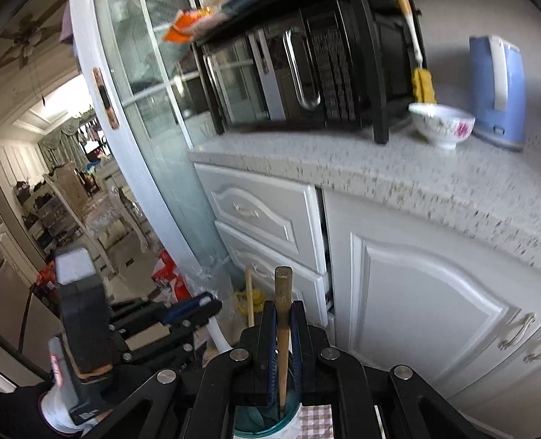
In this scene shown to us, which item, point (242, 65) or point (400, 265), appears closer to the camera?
point (400, 265)

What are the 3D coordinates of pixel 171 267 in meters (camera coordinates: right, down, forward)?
(-0.504, 0.228, 1.091)

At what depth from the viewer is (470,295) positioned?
0.241 meters

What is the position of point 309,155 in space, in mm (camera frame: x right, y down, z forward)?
(62, -107, 373)

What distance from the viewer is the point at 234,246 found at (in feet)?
2.593

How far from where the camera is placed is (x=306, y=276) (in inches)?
20.70

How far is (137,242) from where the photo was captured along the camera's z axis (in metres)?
1.933

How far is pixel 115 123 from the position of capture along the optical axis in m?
0.521

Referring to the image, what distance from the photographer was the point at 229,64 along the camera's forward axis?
69.1 cm

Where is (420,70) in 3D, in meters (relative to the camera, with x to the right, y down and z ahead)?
(0.309, -0.333, 0.350)

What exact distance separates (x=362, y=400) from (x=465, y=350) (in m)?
0.459

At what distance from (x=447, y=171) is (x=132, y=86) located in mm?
784

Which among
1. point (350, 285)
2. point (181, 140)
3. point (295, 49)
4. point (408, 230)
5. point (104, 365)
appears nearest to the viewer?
point (104, 365)

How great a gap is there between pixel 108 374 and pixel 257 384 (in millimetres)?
113

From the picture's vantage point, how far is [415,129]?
0.410m

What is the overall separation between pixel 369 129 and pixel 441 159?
184 mm

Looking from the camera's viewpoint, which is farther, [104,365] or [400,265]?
[400,265]

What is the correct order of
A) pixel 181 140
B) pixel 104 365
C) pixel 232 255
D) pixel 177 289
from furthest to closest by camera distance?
pixel 177 289
pixel 232 255
pixel 181 140
pixel 104 365

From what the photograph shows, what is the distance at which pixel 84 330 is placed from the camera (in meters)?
0.082

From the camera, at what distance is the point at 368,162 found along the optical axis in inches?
12.03

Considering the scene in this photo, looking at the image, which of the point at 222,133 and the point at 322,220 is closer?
the point at 322,220

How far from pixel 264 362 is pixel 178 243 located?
0.767 m

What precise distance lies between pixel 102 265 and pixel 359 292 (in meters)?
2.268
